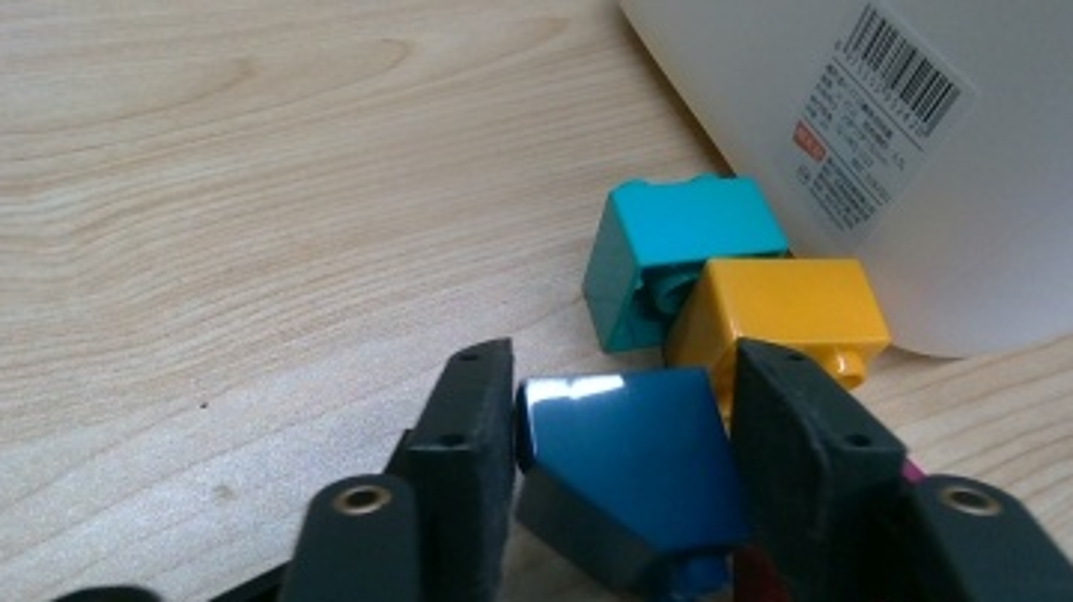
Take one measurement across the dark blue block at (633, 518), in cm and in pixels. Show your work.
Actual size ≈ 3.3 cm
Opposite edges: (623, 372), (640, 601)
Size in pixels = √((640 − 623)² + (601 − 372)²) = 230 px
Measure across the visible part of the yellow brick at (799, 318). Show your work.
Actual size ≈ 4.2 cm
Opposite edges: (665, 360), (873, 296)
Size in pixels = √((873 − 665)² + (360 − 296)²) = 218 px
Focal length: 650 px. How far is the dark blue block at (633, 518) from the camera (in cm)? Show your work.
Depth = focal length × actual size / size in pixels = 650 × 3.3 / 230 = 9.3 cm
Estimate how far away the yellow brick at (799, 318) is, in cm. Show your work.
Depth = focal length × actual size / size in pixels = 650 × 4.2 / 218 = 12.5 cm
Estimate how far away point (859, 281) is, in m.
0.122
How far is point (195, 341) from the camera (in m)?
0.130
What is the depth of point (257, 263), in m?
0.141
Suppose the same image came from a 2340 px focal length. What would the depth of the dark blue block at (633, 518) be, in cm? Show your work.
Depth = focal length × actual size / size in pixels = 2340 × 3.3 / 230 = 33.6 cm
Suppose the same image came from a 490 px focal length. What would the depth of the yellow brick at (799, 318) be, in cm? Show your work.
Depth = focal length × actual size / size in pixels = 490 × 4.2 / 218 = 9.4 cm
